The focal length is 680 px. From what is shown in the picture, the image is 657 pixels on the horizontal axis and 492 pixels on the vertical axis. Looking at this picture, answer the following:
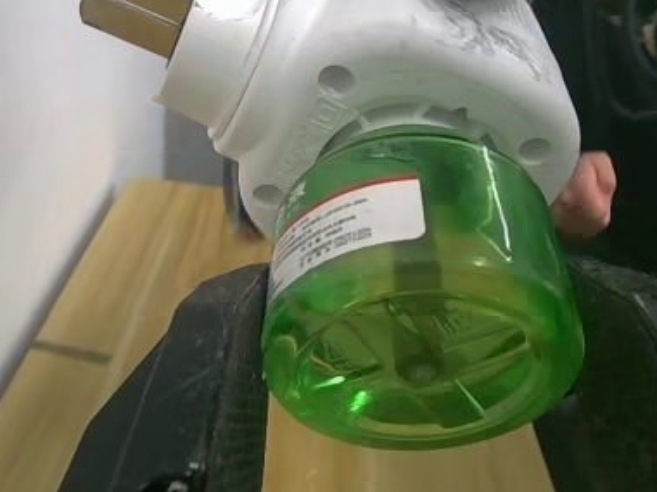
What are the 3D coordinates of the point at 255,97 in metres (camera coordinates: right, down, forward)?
(-0.011, -0.022, 0.100)

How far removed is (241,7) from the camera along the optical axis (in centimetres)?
9.9

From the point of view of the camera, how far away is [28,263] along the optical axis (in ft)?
1.331

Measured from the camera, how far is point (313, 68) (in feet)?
0.319

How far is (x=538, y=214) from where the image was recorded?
3.51 inches

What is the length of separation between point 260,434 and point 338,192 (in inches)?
1.23

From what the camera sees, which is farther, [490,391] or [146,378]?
[490,391]

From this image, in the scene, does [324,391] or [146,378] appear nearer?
[146,378]

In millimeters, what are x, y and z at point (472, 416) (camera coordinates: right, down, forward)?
(20, 24, 93)

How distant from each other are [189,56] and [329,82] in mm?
20

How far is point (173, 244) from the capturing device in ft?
1.686

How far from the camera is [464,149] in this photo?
0.296 feet

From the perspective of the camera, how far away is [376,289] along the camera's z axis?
0.077m

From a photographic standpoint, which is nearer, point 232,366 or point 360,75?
point 232,366

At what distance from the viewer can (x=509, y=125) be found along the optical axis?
101mm

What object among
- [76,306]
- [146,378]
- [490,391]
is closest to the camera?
[146,378]

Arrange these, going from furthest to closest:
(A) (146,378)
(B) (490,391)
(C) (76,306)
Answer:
1. (C) (76,306)
2. (B) (490,391)
3. (A) (146,378)

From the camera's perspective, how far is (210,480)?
0.200 feet

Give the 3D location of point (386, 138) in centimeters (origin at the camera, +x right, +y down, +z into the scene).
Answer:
(0.8, -1.5, 9.2)

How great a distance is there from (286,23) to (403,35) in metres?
0.017

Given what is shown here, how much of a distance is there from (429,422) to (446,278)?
28 mm

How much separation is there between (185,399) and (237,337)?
0.036 feet

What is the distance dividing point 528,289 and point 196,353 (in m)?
0.038
